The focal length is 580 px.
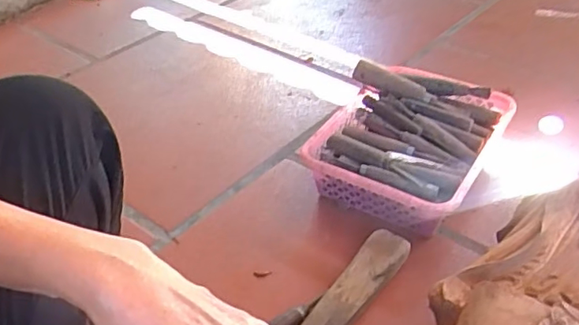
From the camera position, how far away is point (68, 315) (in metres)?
0.366

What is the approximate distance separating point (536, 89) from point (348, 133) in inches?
17.63

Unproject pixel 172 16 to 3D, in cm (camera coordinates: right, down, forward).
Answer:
(-28.4, -35.4, 140.2)

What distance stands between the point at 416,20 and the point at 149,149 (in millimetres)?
695

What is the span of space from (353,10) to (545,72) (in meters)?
0.464

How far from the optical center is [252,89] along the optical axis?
1.136 metres

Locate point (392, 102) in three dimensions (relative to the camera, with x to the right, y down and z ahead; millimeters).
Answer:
(164, -95, 924)

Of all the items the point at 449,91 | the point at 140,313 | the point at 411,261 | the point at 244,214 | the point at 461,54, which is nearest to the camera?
the point at 140,313

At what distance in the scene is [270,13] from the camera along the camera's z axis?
1.388 meters

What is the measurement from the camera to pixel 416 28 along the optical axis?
51.51 inches

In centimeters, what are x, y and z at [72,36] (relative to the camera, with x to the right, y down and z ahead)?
(-50.4, -29.2, 134.1)

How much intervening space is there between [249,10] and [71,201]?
1129 mm

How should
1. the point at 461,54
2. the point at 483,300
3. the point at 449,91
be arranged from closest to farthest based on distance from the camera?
the point at 483,300
the point at 449,91
the point at 461,54

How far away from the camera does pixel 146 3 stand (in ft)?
4.838

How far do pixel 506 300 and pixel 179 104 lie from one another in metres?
0.776

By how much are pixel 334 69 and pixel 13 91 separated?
2.738 feet

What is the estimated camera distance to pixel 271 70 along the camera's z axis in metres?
1.185

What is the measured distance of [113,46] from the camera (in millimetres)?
1290

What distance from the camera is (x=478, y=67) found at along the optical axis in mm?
1194

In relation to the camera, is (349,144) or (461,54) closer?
(349,144)

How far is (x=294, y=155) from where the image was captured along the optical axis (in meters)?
0.971

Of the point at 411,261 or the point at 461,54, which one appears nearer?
the point at 411,261

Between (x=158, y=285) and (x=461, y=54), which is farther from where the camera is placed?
(x=461, y=54)
